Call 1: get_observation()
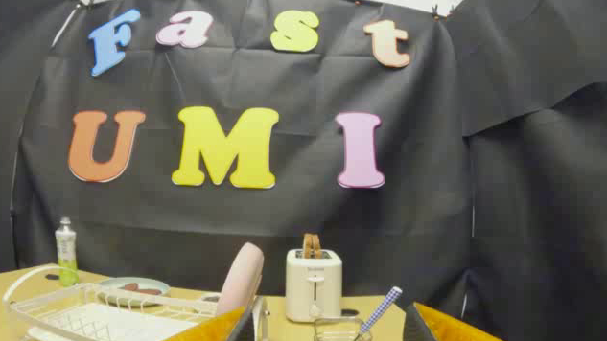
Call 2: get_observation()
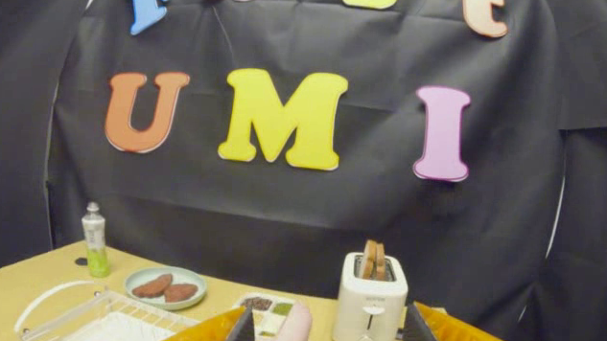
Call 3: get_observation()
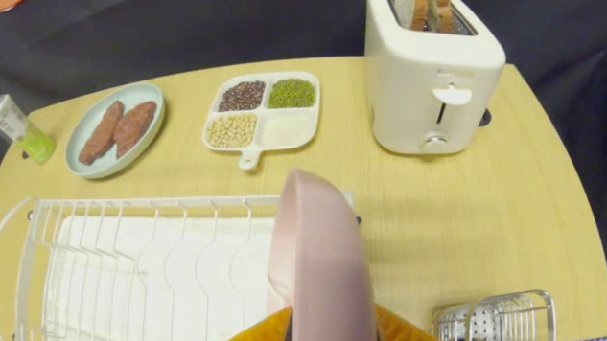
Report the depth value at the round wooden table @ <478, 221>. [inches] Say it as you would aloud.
twelve inches
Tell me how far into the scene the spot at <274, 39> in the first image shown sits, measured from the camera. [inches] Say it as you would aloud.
forty-five inches
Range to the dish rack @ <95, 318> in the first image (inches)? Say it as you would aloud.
seventeen inches
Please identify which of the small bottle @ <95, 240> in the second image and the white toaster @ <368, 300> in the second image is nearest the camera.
the white toaster
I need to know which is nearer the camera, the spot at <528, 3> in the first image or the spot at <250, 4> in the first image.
the spot at <528, 3> in the first image
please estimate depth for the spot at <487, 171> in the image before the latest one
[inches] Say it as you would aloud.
thirty-one inches
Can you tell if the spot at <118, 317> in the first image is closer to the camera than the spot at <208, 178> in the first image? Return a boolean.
true
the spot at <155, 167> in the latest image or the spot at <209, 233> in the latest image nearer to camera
the spot at <209, 233> in the latest image
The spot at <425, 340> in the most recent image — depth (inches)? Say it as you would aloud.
four inches
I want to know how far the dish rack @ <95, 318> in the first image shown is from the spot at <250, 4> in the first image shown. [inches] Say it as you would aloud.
fifty-five inches
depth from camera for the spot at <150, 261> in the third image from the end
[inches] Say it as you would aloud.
thirty-six inches
